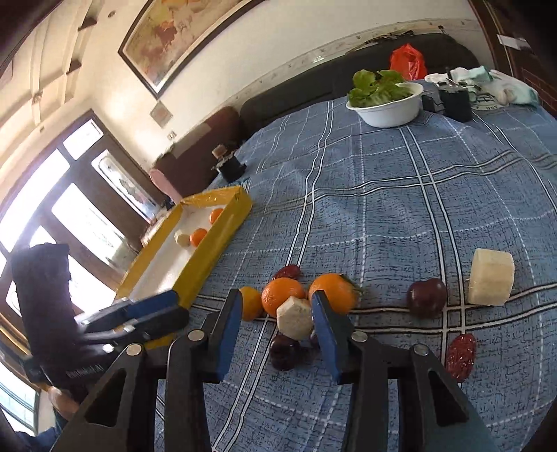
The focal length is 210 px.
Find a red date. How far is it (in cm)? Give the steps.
Location: (292, 272)
Edge pixels: (277, 271), (301, 272)
Apparent size = √((301 - 277)² + (272 - 271)²) = 24 px
True size ≈ 2.3 cm
Distance = focal length × true size / apparent size = 210 × 2.3 / 24 = 20.1 cm
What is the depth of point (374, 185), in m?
0.227
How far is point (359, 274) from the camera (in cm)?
17.2
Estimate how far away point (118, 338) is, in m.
0.106
